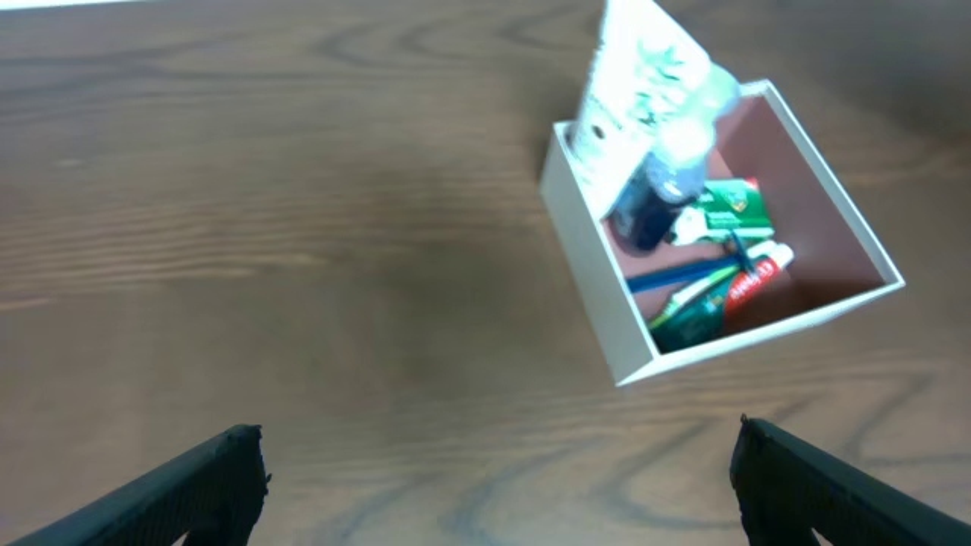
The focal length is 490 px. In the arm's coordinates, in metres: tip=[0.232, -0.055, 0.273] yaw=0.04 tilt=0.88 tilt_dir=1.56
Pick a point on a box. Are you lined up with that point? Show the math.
Box: pixel (841, 273)
Going straight down, the gripper lands at: (460, 482)
Error right in the image ≈ 0.288 m
Error up in the image ≈ 0.150 m
Image right, in the arm's axes = (cos(yaw), sin(yaw)) = (cos(0.04), sin(0.04)) = (0.999, 0.040)
Image up, in the arm's axes = (-sin(yaw), cos(yaw)) = (-0.040, 0.999)
Move = error right * image right + error up * image up = 0.288 * (0.999, 0.040) + 0.150 * (-0.040, 0.999) = (0.282, 0.161) m
Goal = tip + move = (0.232, -0.055) + (0.282, 0.161) = (0.514, 0.106) m
Length of the move = sqrt(0.282^2 + 0.161^2) = 0.325 m
Lined up (within 0.02 m)? 0.325 >= 0.02, so no
